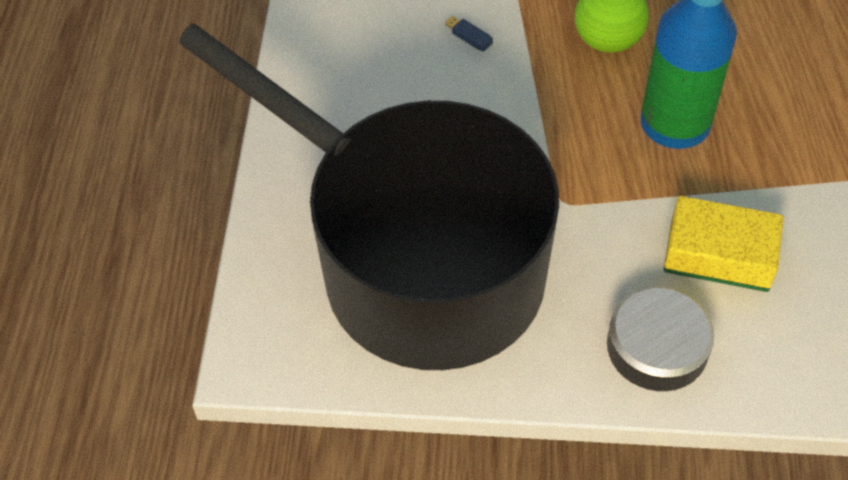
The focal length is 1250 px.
Camera-to-plug at 469,33 range? In cm, please.
Answer:
Measured from the camera, the plug at 469,33 is 123.9 cm away.
From the camera, how far is the spot at pixel 700,305? In cm, please.
Answer:
The spot at pixel 700,305 appears at a camera distance of 103.3 cm.
How far does the can at 660,339 lie from the point of view of this shot? In cm, please.
Answer:
In this image, the depth of the can at 660,339 is roughly 101.3 cm.
How far from the plug at 469,33 is the pot at 420,220? In cm, please.
Answer:
The distance of the pot at 420,220 from the plug at 469,33 is about 22.7 cm.
